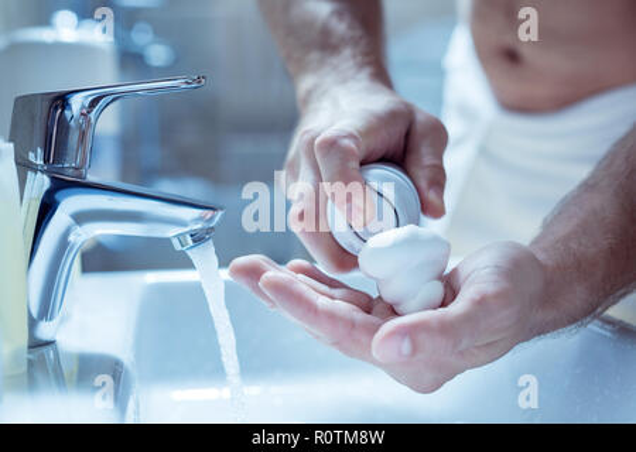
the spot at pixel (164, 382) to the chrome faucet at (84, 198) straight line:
19.1 cm
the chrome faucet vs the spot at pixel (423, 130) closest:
The chrome faucet
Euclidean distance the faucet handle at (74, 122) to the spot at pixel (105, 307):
19.9 cm
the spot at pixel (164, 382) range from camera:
72.1 cm
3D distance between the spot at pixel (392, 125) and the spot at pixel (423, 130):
2.7 cm
